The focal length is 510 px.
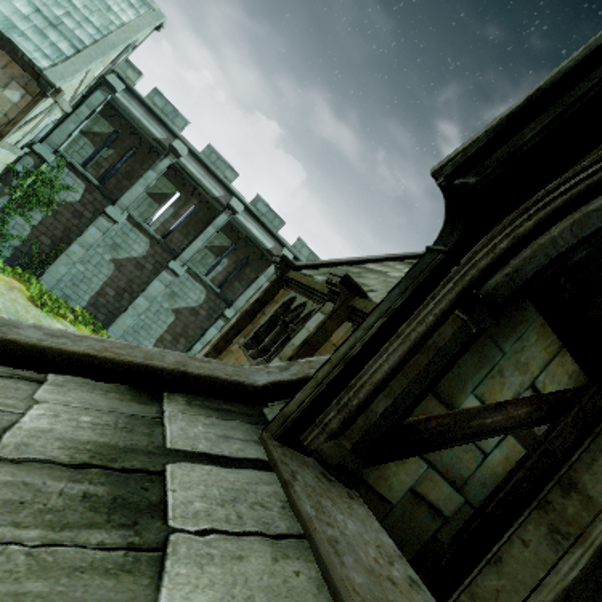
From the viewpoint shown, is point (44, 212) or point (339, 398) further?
point (44, 212)

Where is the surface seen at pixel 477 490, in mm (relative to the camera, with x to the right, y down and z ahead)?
(1559, 1673, 4173)

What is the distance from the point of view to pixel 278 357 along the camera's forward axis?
942 cm

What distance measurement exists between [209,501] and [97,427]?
100cm

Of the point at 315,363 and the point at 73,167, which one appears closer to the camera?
the point at 315,363

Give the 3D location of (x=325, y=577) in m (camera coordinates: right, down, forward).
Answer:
(0.11, 1.21, 2.10)

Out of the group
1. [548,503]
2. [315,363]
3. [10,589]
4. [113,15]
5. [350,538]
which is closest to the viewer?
[548,503]

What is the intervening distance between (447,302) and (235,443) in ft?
5.76

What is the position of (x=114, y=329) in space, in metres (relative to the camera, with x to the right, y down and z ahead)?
(-9.16, 1.70, 27.60)

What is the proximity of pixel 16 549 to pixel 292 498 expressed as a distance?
1281 mm

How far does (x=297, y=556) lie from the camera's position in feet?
7.36

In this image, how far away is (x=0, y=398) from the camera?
333 centimetres

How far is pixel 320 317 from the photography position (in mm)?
9303

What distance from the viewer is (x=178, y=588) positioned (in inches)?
73.8

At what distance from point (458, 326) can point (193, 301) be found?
26.5 metres

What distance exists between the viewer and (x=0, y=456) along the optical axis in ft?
8.57

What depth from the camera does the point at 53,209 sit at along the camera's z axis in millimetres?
27000

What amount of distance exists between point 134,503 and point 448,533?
291 cm

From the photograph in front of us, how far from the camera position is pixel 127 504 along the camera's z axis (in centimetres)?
241

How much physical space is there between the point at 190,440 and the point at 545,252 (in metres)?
2.70

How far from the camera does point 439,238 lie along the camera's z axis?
390 cm

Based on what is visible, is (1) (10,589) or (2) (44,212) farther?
(2) (44,212)

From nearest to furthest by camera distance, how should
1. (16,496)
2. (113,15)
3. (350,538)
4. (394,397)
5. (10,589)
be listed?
(10,589) → (16,496) → (350,538) → (394,397) → (113,15)
